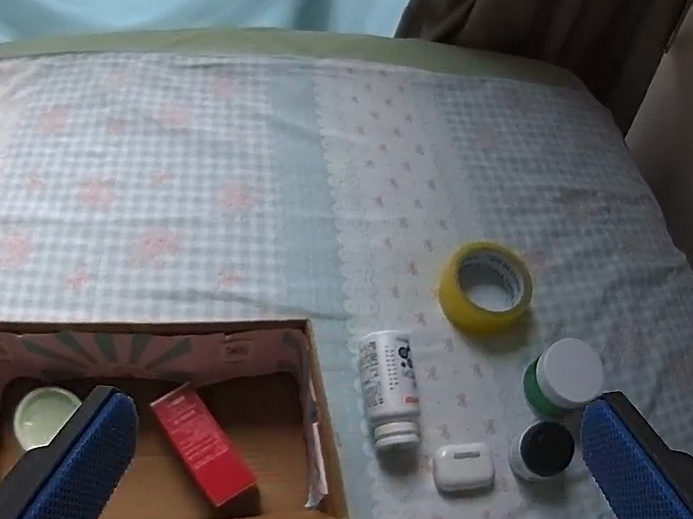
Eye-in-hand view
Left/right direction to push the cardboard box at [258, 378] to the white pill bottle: right.
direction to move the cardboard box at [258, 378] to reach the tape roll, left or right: right
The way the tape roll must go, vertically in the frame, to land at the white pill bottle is down.
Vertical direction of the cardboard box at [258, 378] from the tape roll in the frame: down
